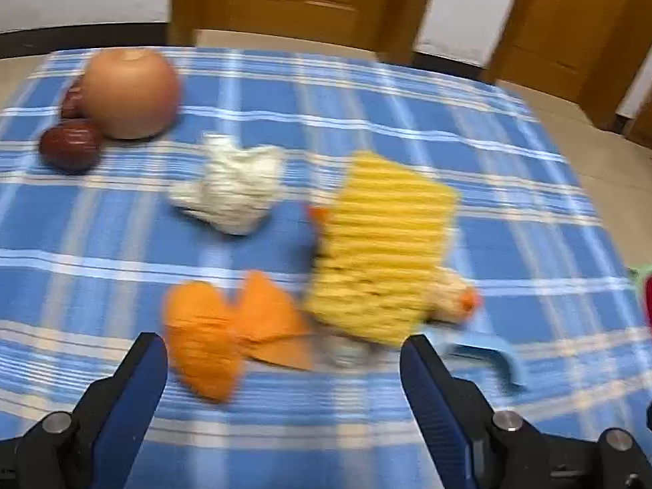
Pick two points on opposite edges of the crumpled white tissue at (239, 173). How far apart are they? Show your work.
Real size ≈ 4.8 cm
Edges: (207, 223), (258, 146)
Apparent size = √((258 − 207)² + (223 − 146)²) = 92 px
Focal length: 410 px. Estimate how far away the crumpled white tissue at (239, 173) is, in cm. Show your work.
Depth = focal length × real size ÷ apparent size = 410 × 4.8 ÷ 92 = 21.4 cm
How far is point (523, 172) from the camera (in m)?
0.319
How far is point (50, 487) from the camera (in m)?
0.052
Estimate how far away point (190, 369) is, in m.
0.160
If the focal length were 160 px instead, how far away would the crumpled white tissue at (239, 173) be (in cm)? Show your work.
Depth = focal length × real size ÷ apparent size = 160 × 4.8 ÷ 92 = 8.3 cm
